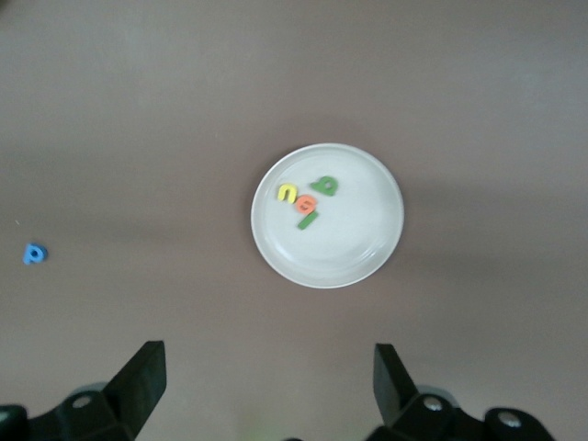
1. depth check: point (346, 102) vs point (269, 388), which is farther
Point (269, 388)
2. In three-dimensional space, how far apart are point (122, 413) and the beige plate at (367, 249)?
Approximately 16.1 inches
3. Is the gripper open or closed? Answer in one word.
Open
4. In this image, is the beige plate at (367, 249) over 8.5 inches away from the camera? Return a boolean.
True
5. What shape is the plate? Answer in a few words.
Round
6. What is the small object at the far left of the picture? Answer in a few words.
A blue toy letter
